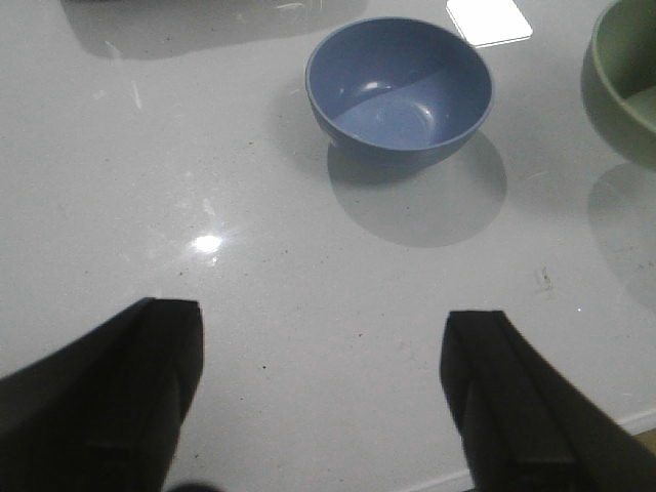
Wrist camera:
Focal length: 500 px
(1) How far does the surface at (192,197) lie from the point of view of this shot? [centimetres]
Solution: 37.2 cm.
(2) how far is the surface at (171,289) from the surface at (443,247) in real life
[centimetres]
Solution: About 18.7 cm apart.
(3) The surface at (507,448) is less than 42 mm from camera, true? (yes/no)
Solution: No.
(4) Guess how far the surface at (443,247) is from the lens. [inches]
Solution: Estimated at 13.9 in.
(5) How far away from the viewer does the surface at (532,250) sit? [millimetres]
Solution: Its depth is about 353 mm.
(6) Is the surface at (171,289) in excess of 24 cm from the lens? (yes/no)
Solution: Yes.
